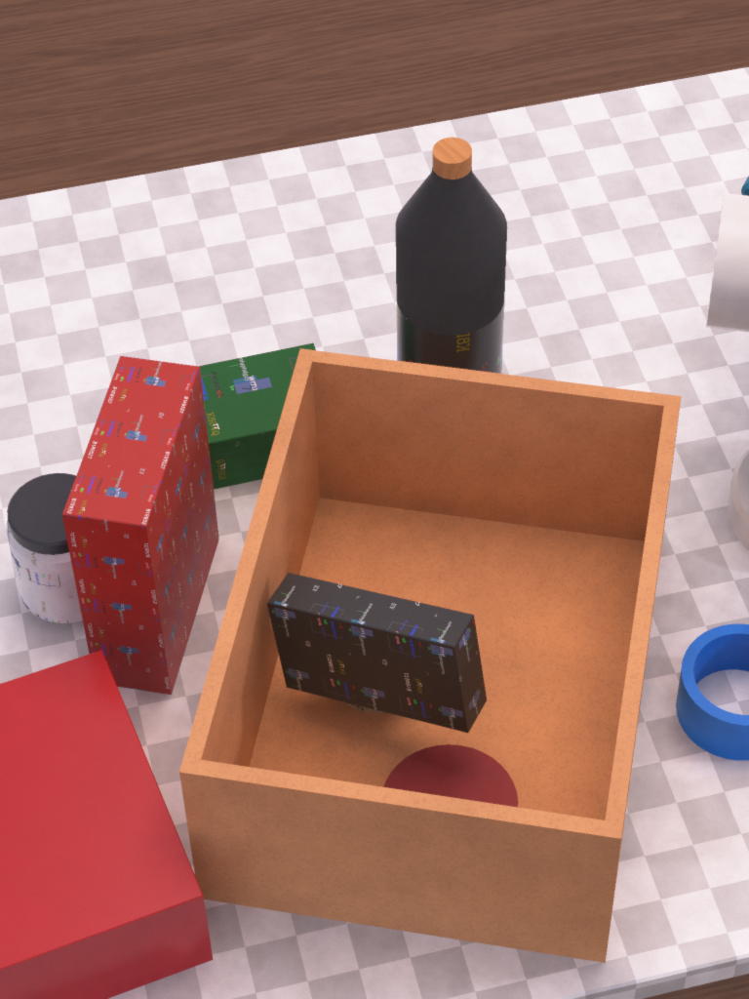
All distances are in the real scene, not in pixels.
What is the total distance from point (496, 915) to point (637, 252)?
0.731m

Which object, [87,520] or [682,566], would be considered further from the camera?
[682,566]

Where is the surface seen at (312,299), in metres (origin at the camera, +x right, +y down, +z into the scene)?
(-0.056, -0.181, 2.054)

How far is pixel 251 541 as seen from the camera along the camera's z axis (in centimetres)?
165.8

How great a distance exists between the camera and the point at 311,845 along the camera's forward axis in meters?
1.573

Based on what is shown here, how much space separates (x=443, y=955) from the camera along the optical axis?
1629 millimetres

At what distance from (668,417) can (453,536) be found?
233 mm

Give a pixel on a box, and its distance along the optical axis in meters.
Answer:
(378, 651), 1.656 meters

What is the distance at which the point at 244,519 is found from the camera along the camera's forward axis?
1.891 m

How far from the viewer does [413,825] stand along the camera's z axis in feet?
5.013

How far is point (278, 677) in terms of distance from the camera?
1.784 meters

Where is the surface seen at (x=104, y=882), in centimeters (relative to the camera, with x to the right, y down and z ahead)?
(-18.7, 26.5, 156.6)

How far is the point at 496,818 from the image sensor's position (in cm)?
150.4

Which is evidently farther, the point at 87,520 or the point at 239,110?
the point at 239,110

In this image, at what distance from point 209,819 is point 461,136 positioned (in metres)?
0.869

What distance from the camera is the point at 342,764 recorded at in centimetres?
173.1

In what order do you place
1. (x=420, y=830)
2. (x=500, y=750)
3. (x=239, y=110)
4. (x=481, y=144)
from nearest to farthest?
(x=420, y=830) < (x=500, y=750) < (x=481, y=144) < (x=239, y=110)

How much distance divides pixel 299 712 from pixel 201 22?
5.997 ft
